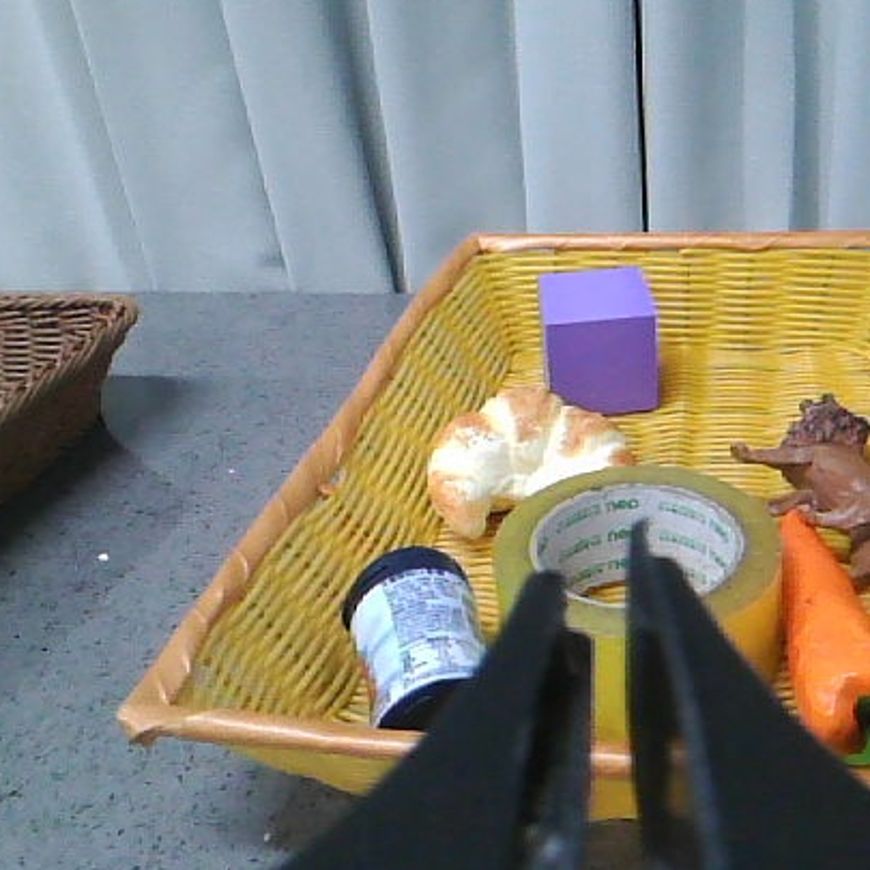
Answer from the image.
> Can you see if the toy carrot is left of the fingertips? True or false?
False.
> The dark jar is on the left or the right of the end effector?
Left.
> Where does the brown toy animal sit laterally compared with the fingertips in inches? A rough figure will do.
4 inches to the right.
> How should I move, left or right, to get my gripper in line with the bread roll?
Left.
> If the hand keeps moving straight where it points, how far until the fingertips are level with the bread roll in inches? A rough figure will do.
14 inches.
> Report the distance the brown toy animal lies ahead of the fingertips along the gripper's heading. I need it in inches. A rough figure will do.
13 inches.
> distance from fingertips to the purple block in inches? A rough figure will do.
17 inches.
